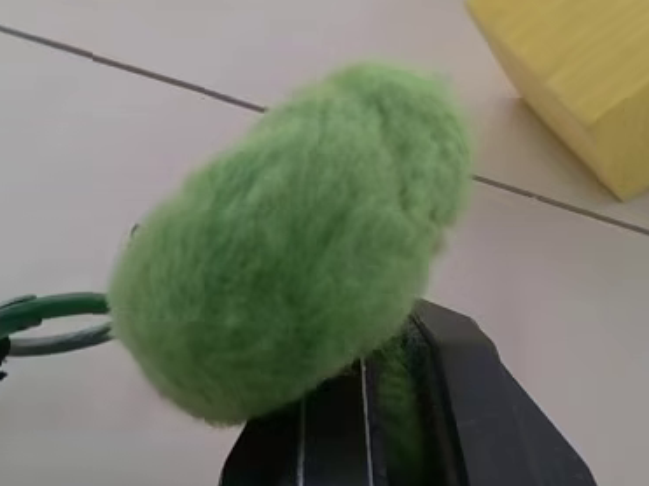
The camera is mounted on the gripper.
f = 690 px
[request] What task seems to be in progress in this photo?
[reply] The gripper appears to be grasping or picking up a fuzzy green object.
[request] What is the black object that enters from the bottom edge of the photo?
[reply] It appears to be the gripper of the robot or hand-held device.
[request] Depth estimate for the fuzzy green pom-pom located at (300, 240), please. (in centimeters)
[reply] 6 centimetres
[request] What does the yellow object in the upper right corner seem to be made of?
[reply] Wood, possibly painted or stained
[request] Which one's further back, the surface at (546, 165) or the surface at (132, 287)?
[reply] the surface at (546, 165)
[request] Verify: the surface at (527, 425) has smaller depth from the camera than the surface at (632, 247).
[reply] yes
